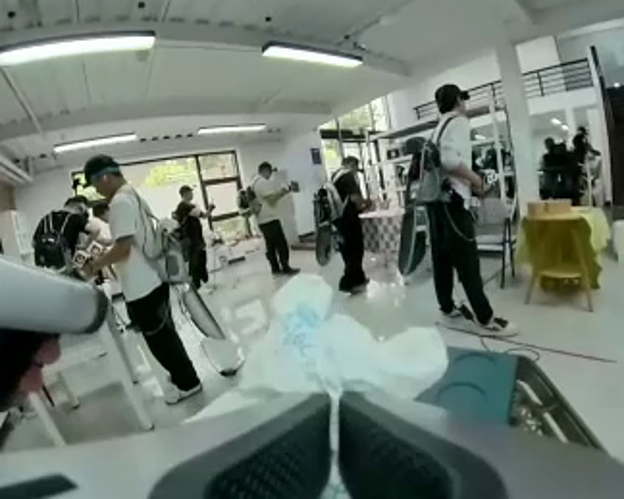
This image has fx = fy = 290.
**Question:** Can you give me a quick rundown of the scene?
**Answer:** It's a bright indoor space with a glossy pale floor, where several people in caps and backpacks stand at different spots, some working with their hands. There are tables, shelving and windows around the room, and the gripper is in the foreground with a crumpled plastic bag just ahead of it.

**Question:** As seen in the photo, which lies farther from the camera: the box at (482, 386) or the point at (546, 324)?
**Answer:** the point at (546, 324)

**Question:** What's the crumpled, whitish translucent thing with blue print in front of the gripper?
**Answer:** It looks like a plastic bag.

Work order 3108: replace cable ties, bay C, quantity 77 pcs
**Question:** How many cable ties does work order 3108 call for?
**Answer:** 77 pcs

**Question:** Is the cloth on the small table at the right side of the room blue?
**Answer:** No, that cloth is yellow.

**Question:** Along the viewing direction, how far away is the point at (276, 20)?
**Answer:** around 2.53 m

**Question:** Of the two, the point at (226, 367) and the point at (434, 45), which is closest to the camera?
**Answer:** the point at (226, 367)

